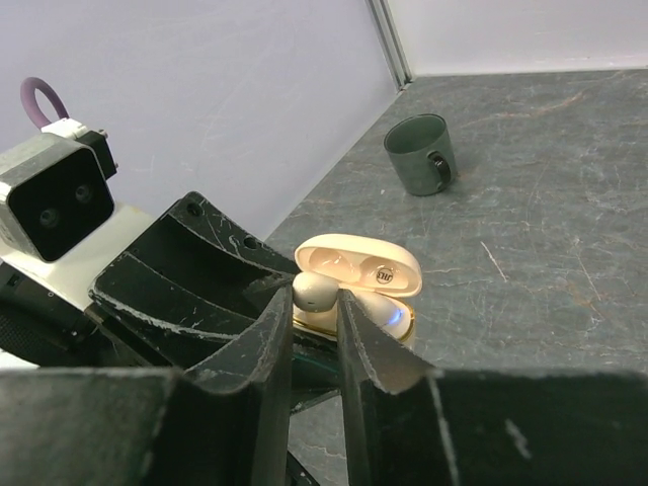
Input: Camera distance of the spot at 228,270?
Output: 19.1 cm
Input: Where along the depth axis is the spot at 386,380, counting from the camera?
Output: 7.0 cm
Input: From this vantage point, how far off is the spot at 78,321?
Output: 22.4 cm
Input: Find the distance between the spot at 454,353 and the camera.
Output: 41.6 cm
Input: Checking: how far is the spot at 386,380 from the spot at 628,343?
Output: 39.0 cm
